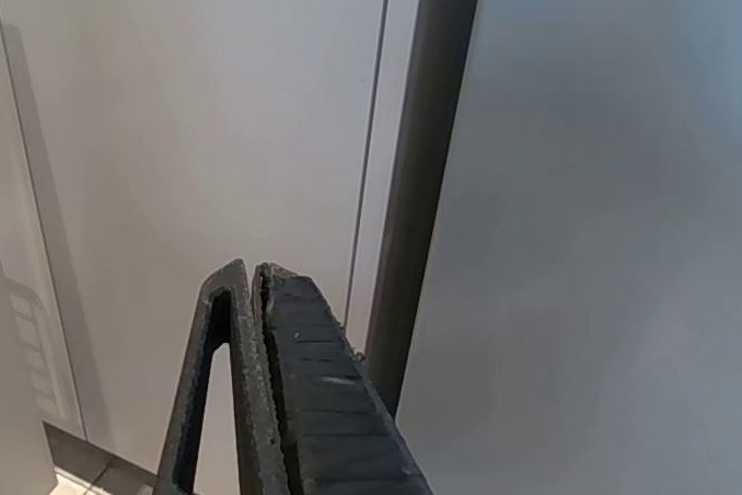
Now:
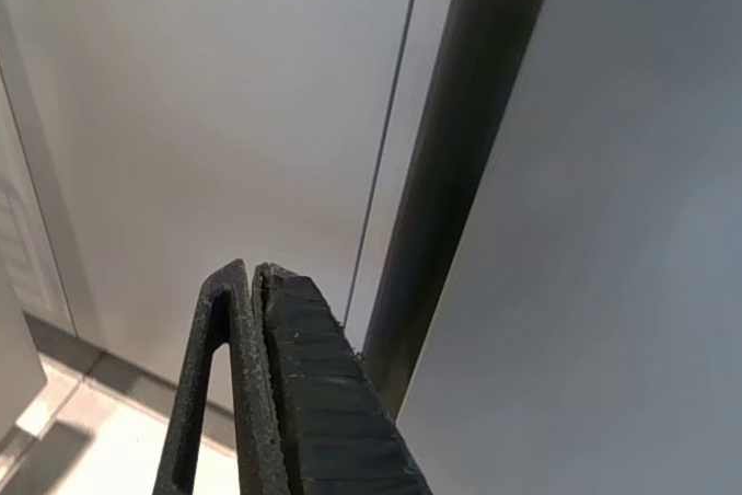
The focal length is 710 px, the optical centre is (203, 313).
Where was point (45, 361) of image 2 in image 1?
[56, 469]
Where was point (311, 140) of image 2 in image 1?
[296, 240]
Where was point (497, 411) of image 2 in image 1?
[468, 470]
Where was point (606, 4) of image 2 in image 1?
[502, 111]
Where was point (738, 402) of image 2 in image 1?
[664, 439]
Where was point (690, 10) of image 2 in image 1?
[559, 112]
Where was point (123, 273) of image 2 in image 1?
[133, 373]
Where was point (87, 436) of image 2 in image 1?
out of view
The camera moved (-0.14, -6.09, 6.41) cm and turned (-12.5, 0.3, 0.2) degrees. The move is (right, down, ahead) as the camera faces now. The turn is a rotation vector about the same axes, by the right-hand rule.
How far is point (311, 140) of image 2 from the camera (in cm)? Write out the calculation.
In image 1: (296, 240)
Lens distortion: small
Without the rotation = (296, 240) rotated by (12.5, -0.3, -0.2) degrees = (296, 77)
Parallax in y = 77 − 140 = -63 px
Pixels from centre = 77 − 313 = -236 px
Depth = (focal length × move down − pixels from centre × move ahead) / parallax = (710 × (-6.09) − (-236) × 6.41) / (-63) = (-4323.9 − (-1512.76)) / (-63) = -2811.14 / (-63) = 44.6 cm
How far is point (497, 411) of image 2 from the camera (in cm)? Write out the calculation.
In image 1: (468, 470)
Lens distortion: small
Without the rotation = (468, 470) rotated by (12.5, -0.3, -0.2) degrees = (458, 312)
Parallax in y = 312 − 411 = -99 px
Pixels from centre = 312 − 313 = -1 px
Depth = (focal length × move down − pixels from centre × move ahead) / parallax = (710 × (-6.09) − (-1) × 6.41) / (-99) = (-4323.9 − (-6.41)) / (-99) = -4317.49 / (-99) = 43.6 cm
